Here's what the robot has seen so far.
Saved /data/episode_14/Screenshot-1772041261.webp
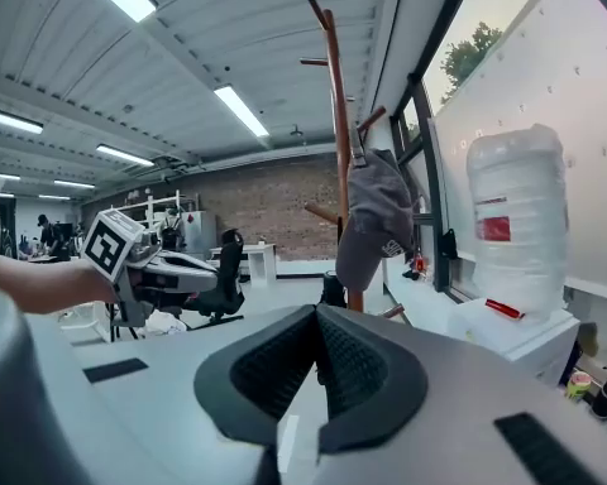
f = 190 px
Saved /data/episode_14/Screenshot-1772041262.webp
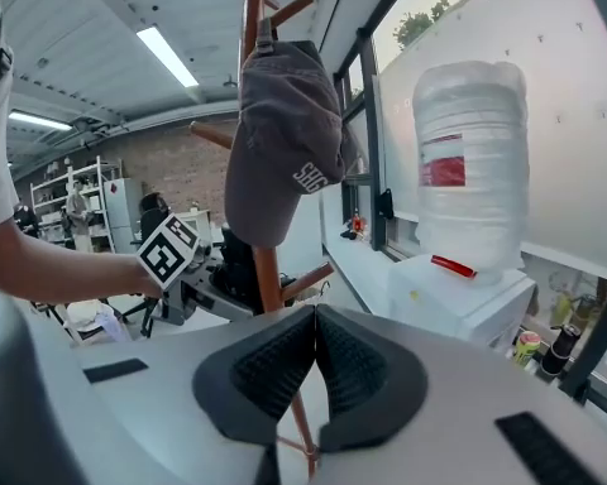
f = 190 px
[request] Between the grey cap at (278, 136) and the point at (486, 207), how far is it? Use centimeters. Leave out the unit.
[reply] 38
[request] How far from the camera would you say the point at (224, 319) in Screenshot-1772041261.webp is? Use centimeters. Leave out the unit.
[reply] 204
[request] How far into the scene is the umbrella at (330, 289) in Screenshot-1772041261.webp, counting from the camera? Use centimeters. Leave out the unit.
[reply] 37
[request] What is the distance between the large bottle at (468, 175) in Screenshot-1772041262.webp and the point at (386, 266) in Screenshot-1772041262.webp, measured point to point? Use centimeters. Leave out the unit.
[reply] 135
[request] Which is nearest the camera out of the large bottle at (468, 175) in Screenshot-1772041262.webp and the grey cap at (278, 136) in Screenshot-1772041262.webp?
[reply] grey cap
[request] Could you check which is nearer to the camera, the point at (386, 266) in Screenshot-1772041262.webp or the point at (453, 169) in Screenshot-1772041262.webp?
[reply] point at (453, 169) in Screenshot-1772041262.webp
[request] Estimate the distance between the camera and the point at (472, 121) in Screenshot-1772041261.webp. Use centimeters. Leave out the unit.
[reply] 84
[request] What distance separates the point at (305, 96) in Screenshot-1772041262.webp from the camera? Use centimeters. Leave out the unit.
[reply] 15
